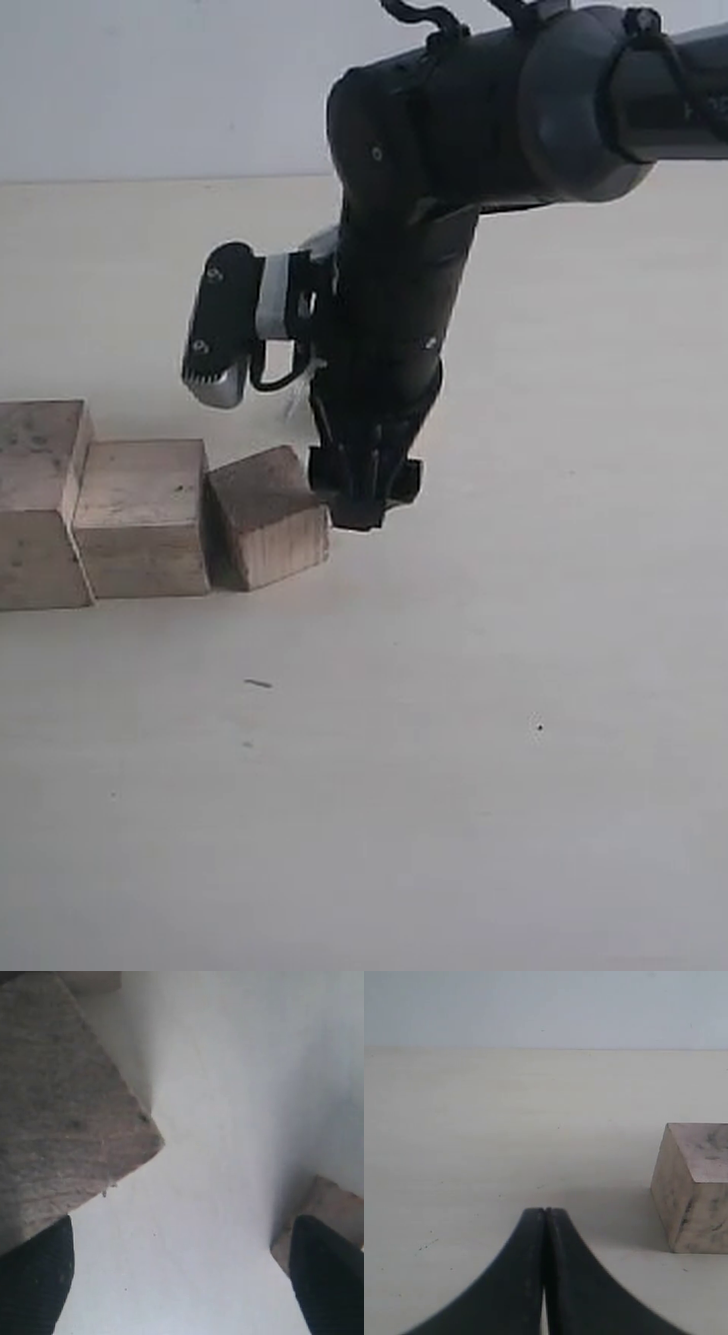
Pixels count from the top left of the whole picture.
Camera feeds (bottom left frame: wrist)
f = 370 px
- Q: how far are the fingertips from the smallest cube at (350, 1218), in centimeters? Return JSON.
- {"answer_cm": 5.8}
